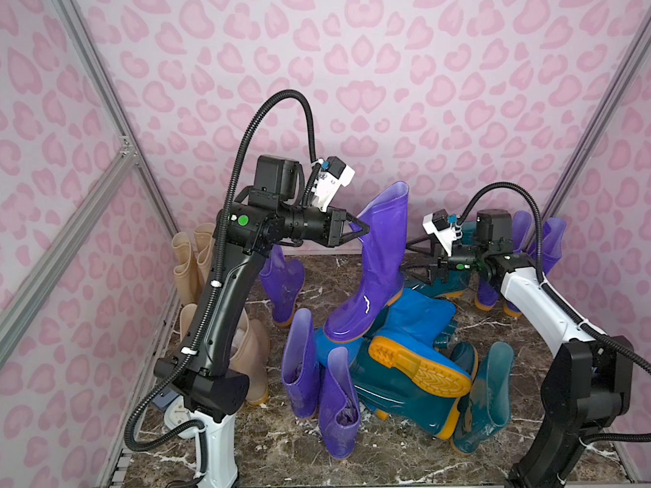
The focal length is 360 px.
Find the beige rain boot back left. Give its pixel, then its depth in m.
(186, 271), 0.838 m
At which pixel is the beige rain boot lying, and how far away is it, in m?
(188, 311), 0.767 m
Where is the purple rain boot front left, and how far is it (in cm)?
(301, 374), 66.5 cm
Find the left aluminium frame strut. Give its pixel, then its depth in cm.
(48, 269), 66.3 cm
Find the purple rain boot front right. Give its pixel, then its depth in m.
(338, 392), 0.650 m
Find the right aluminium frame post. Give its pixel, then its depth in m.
(613, 107), 0.866 m
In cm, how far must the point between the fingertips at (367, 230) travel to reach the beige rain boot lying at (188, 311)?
41.5
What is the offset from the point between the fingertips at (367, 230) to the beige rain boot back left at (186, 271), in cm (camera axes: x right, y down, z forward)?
-40.7, 7.0, 16.3
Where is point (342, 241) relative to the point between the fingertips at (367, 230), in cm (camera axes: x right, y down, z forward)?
-4.6, 2.5, -3.8
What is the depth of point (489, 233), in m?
0.71
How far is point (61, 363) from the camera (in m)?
0.74
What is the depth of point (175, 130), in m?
0.94
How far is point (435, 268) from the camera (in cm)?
73.5
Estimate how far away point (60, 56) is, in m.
0.73
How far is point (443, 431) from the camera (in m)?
0.81
